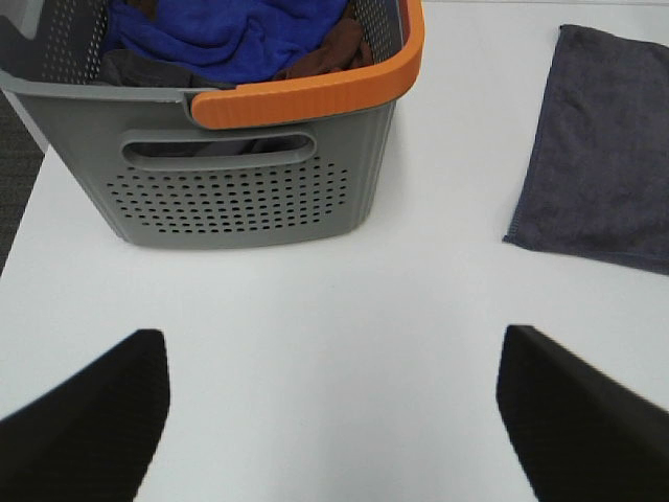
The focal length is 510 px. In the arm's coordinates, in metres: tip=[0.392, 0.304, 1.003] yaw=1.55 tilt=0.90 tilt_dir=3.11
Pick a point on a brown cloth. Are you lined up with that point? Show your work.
Brown cloth: pixel (345, 49)
Going straight down, the gripper lands at: (317, 477)
Error right in the picture ≈ 0.018 m
Error up in the picture ≈ 0.342 m
Picture right, in the arm's axes = (cos(yaw), sin(yaw)) = (cos(1.55), sin(1.55)) = (0.021, 1.000)
Picture up, in the arm's axes = (-sin(yaw), cos(yaw)) = (-1.000, 0.021)
Move = error right × picture right + error up × picture up = 0.018 × (0.021, 1.000) + 0.342 × (-1.000, 0.021) = (-0.342, 0.025) m
Goal = tip + move = (0.392, 0.304) + (-0.342, 0.025) = (0.050, 0.329) m
Distance to move = √((-0.342)² + 0.025²) = 0.343 m
Lined up (within 0.02 m)? 0.343 ≥ 0.02, so no
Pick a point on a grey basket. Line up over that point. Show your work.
Grey basket: pixel (305, 192)
Going straight down, the gripper lands at: (317, 477)
Error right in the picture ≈ -0.013 m
Error up in the picture ≈ 0.185 m
Picture right, in the arm's axes = (cos(yaw), sin(yaw)) = (cos(1.55), sin(1.55)) = (0.021, 1.000)
Picture up, in the arm's axes = (-sin(yaw), cos(yaw)) = (-1.000, 0.021)
Move = error right × picture right + error up × picture up = -0.013 × (0.021, 1.000) + 0.185 × (-1.000, 0.021) = (-0.185, -0.009) m
Goal = tip + move = (0.392, 0.304) + (-0.185, -0.009) = (0.207, 0.295) m
Distance to move = √((-0.185)² + (-0.009)²) = 0.185 m
Lined up before moving (within 0.02 m)? 0.185 ≥ 0.02, so no
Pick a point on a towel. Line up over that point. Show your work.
Towel: pixel (593, 201)
Going straight down, the gripper lands at: (317, 477)
Error right in the picture ≈ 0.254 m
Error up in the picture ≈ 0.237 m
Picture right, in the arm's axes = (cos(yaw), sin(yaw)) = (cos(1.55), sin(1.55)) = (0.021, 1.000)
Picture up, in the arm's axes = (-sin(yaw), cos(yaw)) = (-1.000, 0.021)
Move = error right × picture right + error up × picture up = 0.254 × (0.021, 1.000) + 0.237 × (-1.000, 0.021) = (-0.232, 0.259) m
Goal = tip + move = (0.392, 0.304) + (-0.232, 0.259) = (0.160, 0.563) m
Distance to move = √((-0.232)² + 0.259²) = 0.348 m
Lined up before moving (within 0.02 m)? 0.348 ≥ 0.02, so no
